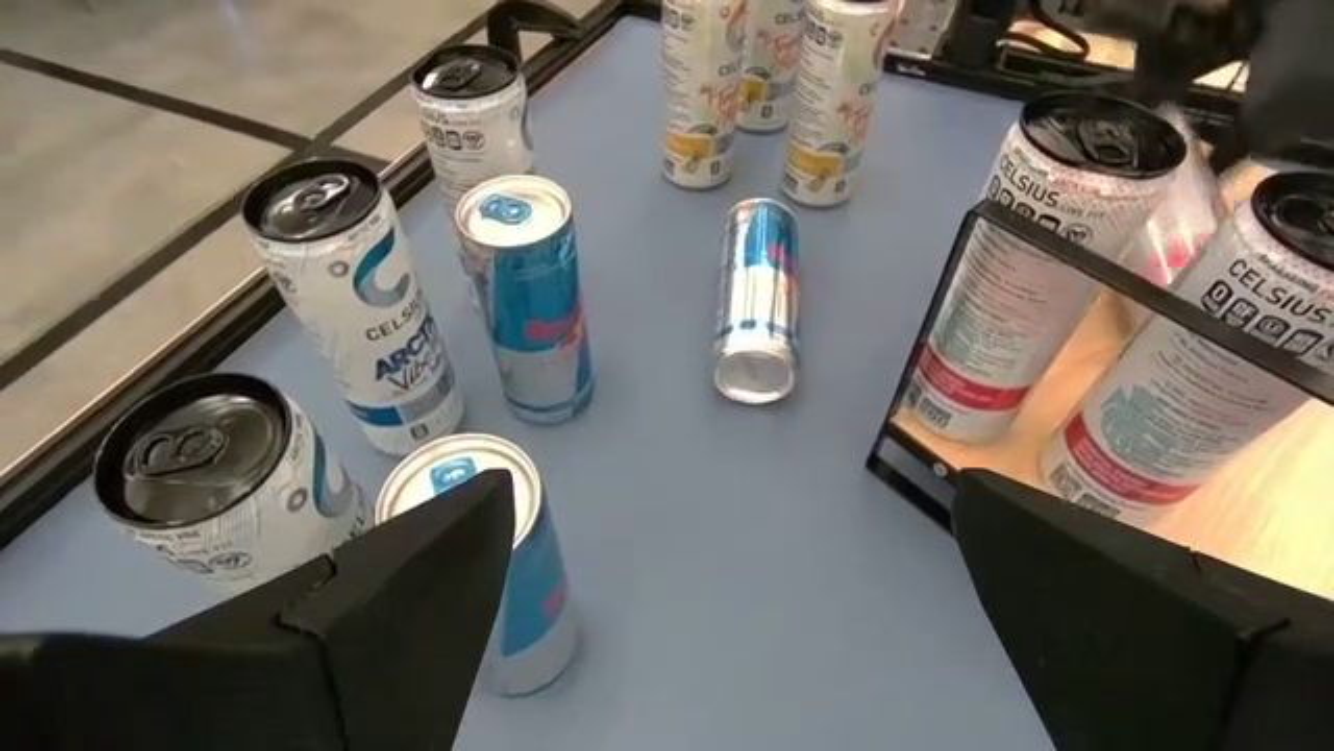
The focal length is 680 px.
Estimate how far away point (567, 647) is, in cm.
28.3
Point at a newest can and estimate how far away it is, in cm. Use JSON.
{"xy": [224, 487], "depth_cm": 18.5}
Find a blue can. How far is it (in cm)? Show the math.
Pixel: (515, 211)
Opposite edges: (480, 305), (577, 293)
Size in pixels = √((577 - 480)² + (305 - 293)²) = 98 px
Real size ≈ 4.6 cm
Depth = focal length × real size / size in pixels = 680 × 4.6 / 98 = 31.9 cm
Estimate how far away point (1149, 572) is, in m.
0.069
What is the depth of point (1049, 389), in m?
0.346
